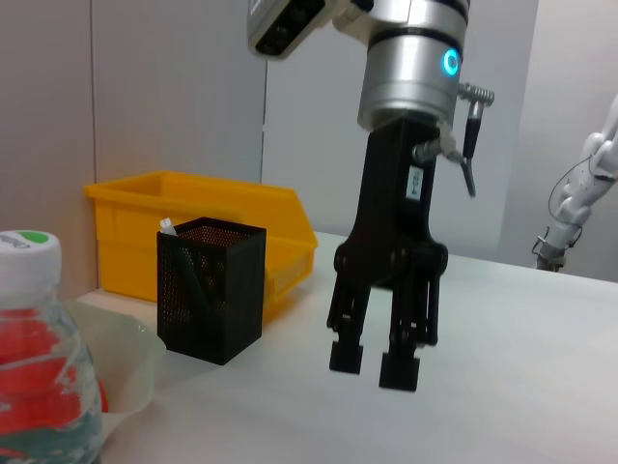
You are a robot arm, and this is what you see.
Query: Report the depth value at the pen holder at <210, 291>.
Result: 498 mm
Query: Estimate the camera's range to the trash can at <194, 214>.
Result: 581 mm
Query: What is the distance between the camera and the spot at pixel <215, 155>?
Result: 868 mm
